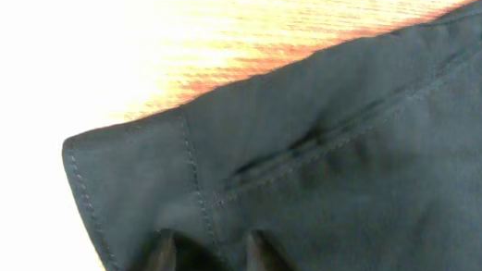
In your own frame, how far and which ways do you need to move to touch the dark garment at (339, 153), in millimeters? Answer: The displacement from the fingertips to the dark garment at (339, 153) in the end-effector frame is 48 millimetres right, 18 millimetres up and 28 millimetres forward.
